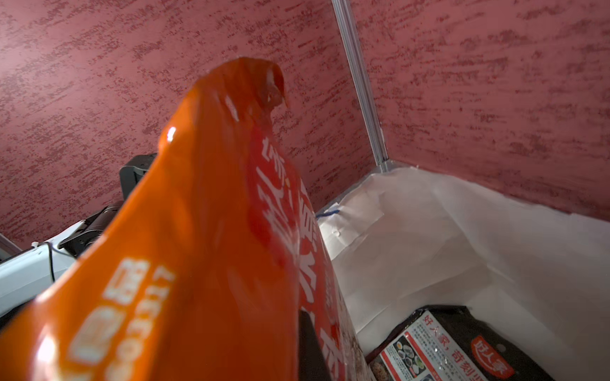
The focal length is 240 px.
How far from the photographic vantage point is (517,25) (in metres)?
0.414

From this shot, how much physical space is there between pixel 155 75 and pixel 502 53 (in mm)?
717

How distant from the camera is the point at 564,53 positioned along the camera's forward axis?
0.389 metres

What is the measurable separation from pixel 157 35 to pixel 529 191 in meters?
0.891

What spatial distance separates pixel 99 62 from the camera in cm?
48.8

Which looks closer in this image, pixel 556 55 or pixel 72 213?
pixel 556 55

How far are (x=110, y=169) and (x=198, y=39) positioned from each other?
1.201 feet

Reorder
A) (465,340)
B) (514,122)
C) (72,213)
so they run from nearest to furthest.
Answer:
(465,340), (514,122), (72,213)

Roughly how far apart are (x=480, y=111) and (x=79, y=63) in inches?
34.18

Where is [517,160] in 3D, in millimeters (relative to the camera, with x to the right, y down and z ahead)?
(450, -59, 534)

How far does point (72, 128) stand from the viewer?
0.499 m

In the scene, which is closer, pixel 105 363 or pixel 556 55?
pixel 105 363

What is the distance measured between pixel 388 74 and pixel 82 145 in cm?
80.1

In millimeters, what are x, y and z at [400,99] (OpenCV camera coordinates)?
(275, -247, 710)

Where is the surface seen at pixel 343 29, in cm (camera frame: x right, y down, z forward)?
(11.0, -44.0, 70.2)

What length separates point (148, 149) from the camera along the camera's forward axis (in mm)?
578

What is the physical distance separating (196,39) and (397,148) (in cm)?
67.7

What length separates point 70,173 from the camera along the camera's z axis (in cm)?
52.0

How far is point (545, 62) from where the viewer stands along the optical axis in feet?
1.353

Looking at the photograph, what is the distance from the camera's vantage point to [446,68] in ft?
1.804

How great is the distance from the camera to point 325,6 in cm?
67.2

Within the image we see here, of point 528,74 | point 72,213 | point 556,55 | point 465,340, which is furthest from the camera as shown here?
point 72,213

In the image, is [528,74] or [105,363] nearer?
[105,363]
